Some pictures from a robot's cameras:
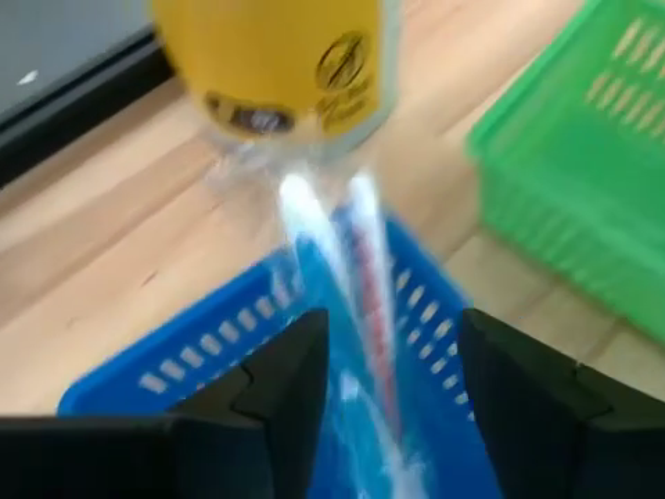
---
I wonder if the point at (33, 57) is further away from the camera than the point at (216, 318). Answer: Yes
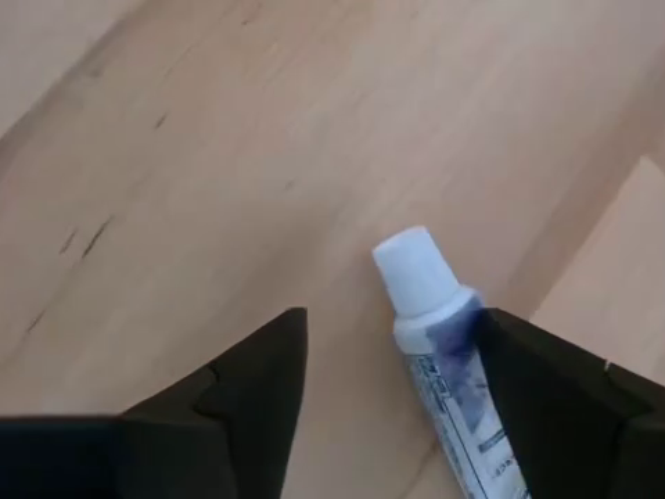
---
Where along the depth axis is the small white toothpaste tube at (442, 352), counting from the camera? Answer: 107mm
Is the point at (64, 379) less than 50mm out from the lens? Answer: No
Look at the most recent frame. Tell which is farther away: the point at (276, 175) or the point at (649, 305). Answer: The point at (649, 305)
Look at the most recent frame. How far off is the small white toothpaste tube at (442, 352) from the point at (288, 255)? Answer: 48mm
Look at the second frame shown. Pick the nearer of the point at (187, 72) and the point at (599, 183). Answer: The point at (187, 72)
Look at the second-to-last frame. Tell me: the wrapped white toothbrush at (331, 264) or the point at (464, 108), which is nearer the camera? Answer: The wrapped white toothbrush at (331, 264)
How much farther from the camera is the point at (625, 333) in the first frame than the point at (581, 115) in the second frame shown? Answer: 37mm
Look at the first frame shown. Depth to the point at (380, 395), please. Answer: 133mm
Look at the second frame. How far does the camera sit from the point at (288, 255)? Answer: 123mm
